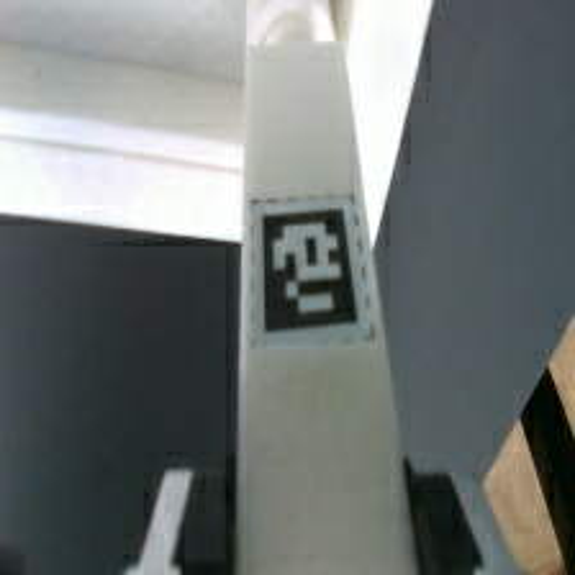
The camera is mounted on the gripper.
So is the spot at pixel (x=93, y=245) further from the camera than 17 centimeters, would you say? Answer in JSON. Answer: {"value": true}
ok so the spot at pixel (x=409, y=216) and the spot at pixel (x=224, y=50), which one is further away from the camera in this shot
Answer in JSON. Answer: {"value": "spot at pixel (x=409, y=216)"}
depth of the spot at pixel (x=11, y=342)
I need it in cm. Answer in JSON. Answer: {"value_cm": 23.4}
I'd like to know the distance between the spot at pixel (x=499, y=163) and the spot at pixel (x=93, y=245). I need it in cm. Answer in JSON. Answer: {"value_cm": 21.0}
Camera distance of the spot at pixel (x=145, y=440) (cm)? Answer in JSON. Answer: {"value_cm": 28.3}
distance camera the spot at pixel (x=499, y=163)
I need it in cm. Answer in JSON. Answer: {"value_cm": 20.8}
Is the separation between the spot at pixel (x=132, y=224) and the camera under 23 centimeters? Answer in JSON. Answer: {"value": true}
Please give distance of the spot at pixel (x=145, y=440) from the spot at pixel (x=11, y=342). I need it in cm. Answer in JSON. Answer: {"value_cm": 8.8}
